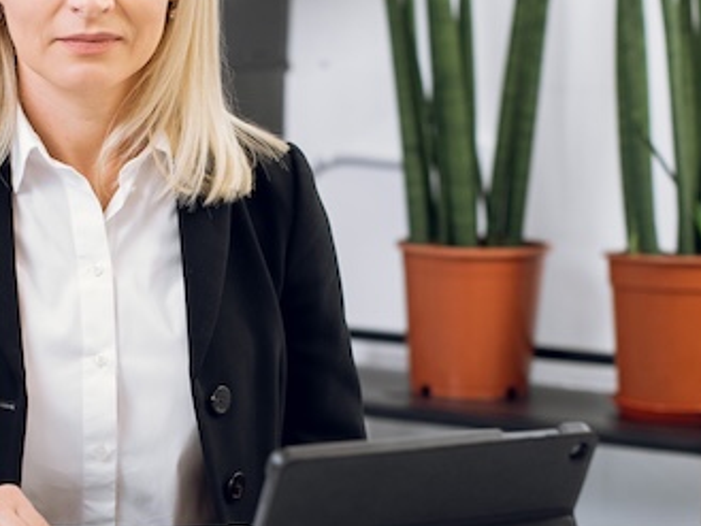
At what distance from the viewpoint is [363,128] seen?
3759mm

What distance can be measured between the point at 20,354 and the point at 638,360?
1.40 meters

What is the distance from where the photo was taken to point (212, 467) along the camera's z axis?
2050mm

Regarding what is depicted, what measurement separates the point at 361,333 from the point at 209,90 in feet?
5.27

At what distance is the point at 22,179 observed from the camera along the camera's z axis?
2092 millimetres

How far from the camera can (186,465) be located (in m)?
2.08

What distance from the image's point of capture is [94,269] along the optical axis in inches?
81.3

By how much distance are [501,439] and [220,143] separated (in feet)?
2.41

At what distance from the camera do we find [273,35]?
3.74m

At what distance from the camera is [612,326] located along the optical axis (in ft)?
11.6

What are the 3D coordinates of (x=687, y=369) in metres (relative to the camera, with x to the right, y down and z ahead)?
(0.50, 0.16, 3.15)

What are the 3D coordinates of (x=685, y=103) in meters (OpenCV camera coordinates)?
(0.49, -0.24, 3.09)

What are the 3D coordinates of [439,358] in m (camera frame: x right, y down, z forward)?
(0.14, 0.15, 3.30)

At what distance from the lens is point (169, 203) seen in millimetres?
2136

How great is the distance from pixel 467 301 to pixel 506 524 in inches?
66.9

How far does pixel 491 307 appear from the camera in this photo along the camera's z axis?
10.7ft

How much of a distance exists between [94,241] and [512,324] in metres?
1.33

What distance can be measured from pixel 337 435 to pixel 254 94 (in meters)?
1.55
